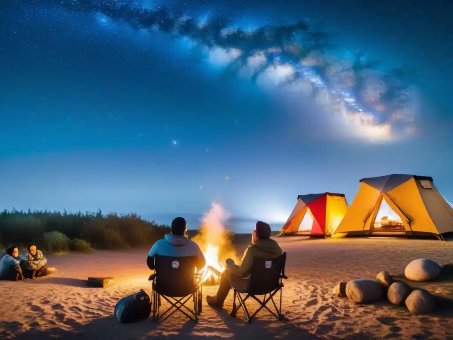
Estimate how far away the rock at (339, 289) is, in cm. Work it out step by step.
Edges: (340, 281), (340, 296)
Actual size ≈ 26.2 cm
Size in pixels = 296 - 281 = 15 px
Focal length ≈ 340 px
Depth = focal length · actual size / size in pixels = 340 · 26.2 / 15 = 593.9 cm
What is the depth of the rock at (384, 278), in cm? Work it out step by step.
Edges: (378, 272), (391, 283)
Actual size ≈ 28.6 cm
Size in pixels = √((391 - 378)² + (283 - 272)²) = 17 px
Depth = focal length · actual size / size in pixels = 340 · 28.6 / 17 = 572.0 cm
